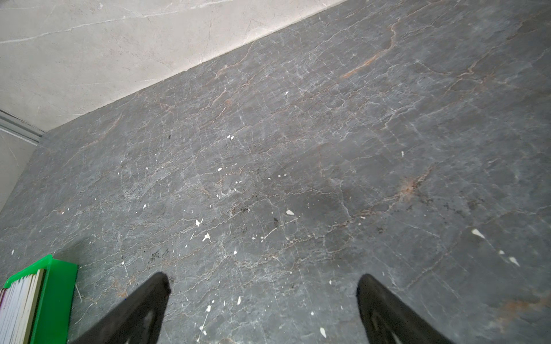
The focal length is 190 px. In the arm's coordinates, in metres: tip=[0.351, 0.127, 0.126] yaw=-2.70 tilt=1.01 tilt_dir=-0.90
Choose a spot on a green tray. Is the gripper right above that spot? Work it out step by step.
Green tray: pixel (59, 292)
Going straight down, the gripper lands at: (301, 283)
Offset right in the image ≈ -0.335 m
Offset up in the image ≈ -0.006 m
Image right, in the arm's axes = (cos(yaw), sin(yaw)) = (cos(-2.70), sin(-2.70)) = (-0.904, -0.427)
Image up, in the arm's axes = (-sin(yaw), cos(yaw)) = (0.427, -0.904)
Move = offset right * image right + offset up * image up = -0.335 * (-0.904, -0.427) + (-0.006) * (0.427, -0.904) = (0.300, 0.148) m
Target = tip + move = (0.351, 0.127) + (0.300, 0.148) = (0.651, 0.275) m
Length of the move = sqrt(0.300^2 + 0.148^2) = 0.335 m
Lined up (within 0.02 m)? 0.335 >= 0.02, so no
